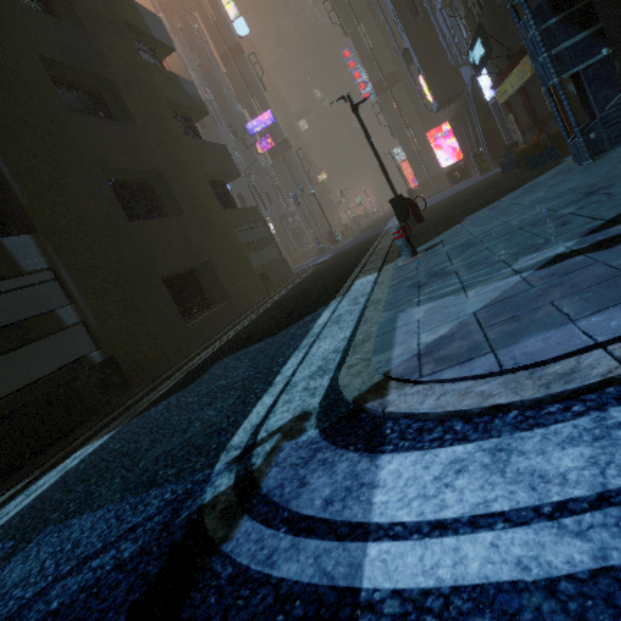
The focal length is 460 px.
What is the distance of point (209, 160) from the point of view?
18.0m

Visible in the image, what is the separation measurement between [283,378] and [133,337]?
255 inches

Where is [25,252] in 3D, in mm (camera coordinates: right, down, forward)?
(-5179, -1040, 8161)

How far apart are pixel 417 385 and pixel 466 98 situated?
23439 millimetres

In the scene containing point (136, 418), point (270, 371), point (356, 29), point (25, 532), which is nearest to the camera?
point (25, 532)

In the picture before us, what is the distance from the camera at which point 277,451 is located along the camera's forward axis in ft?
9.19

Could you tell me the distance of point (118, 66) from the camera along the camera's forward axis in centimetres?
1437

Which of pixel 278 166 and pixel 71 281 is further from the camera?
pixel 278 166

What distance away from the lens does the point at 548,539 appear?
131 centimetres

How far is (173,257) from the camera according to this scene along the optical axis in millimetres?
12637

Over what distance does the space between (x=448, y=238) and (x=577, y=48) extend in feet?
11.7

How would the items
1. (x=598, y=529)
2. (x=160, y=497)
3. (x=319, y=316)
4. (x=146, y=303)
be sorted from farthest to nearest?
(x=146, y=303), (x=319, y=316), (x=160, y=497), (x=598, y=529)

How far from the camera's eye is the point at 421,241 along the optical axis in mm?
8968

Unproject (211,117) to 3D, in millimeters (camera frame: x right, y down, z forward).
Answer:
(-6807, -13104, 31079)

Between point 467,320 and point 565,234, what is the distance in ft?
5.52

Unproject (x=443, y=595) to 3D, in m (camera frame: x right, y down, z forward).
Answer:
(0.37, 0.79, 1.30)

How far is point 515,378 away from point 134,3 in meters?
21.3

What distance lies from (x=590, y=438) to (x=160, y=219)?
1272 cm

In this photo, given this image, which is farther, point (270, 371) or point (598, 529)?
point (270, 371)

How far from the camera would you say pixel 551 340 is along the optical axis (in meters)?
2.34

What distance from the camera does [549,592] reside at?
1163 millimetres

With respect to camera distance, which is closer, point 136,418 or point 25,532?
point 25,532

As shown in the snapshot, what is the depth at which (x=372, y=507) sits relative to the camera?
1.83 metres
